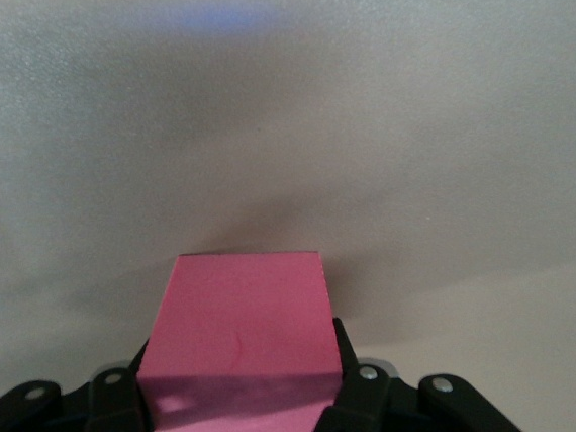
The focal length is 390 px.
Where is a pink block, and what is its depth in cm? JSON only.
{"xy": [242, 356], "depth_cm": 11.9}
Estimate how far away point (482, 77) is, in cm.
13.1
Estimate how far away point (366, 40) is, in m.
0.126
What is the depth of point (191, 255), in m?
0.163
